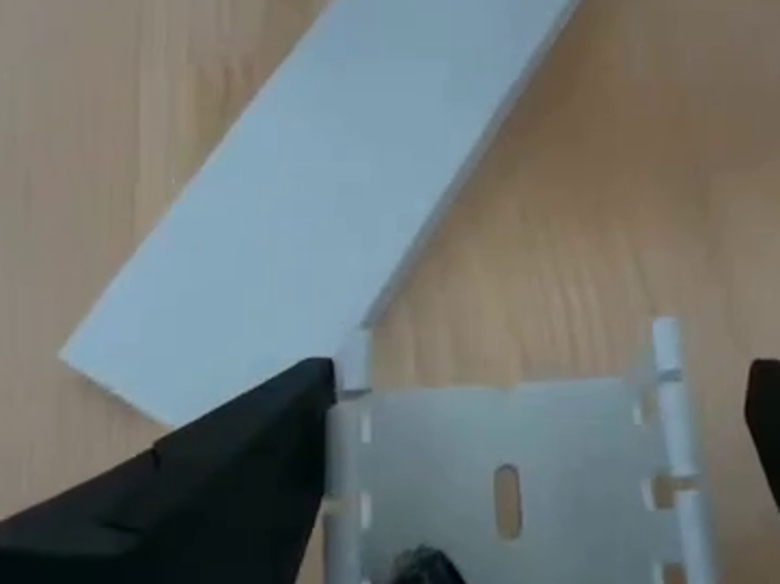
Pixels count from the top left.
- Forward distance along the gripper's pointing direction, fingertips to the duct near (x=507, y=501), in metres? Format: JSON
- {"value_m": 0.012}
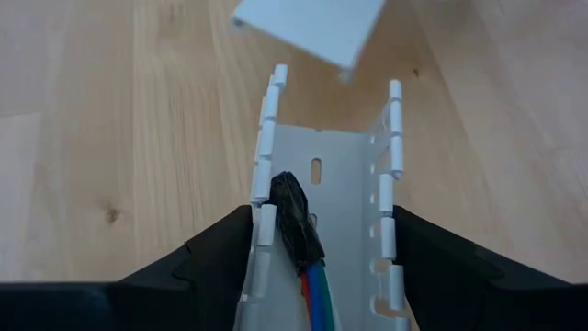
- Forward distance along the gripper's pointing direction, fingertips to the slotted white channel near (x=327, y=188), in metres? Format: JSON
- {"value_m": 0.021}
